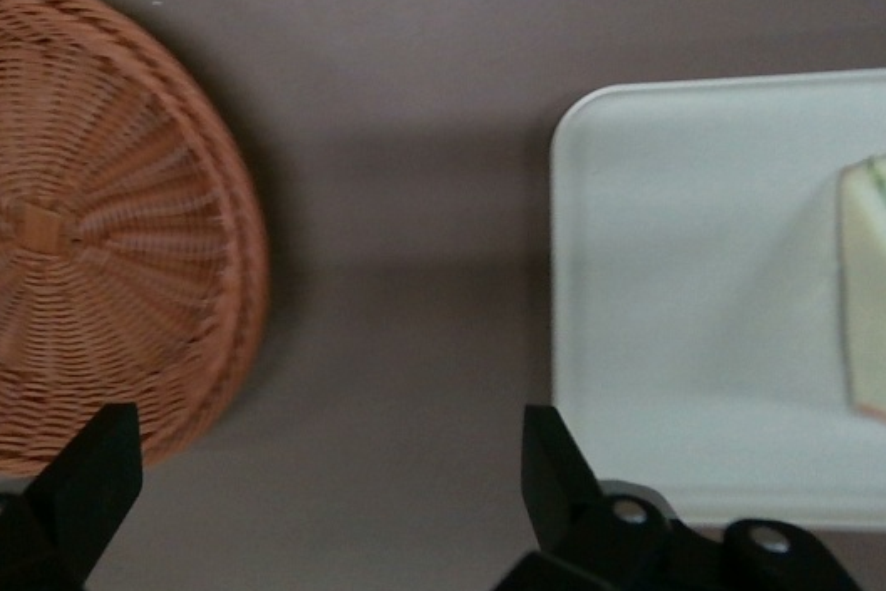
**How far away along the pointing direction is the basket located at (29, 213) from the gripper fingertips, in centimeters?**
About 23.2 centimeters

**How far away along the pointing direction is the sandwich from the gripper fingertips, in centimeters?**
About 18.2 centimeters

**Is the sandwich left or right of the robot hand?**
Right

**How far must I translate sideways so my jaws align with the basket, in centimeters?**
Left 20.1 centimeters

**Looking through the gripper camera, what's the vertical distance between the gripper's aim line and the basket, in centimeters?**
Up 0.9 centimeters

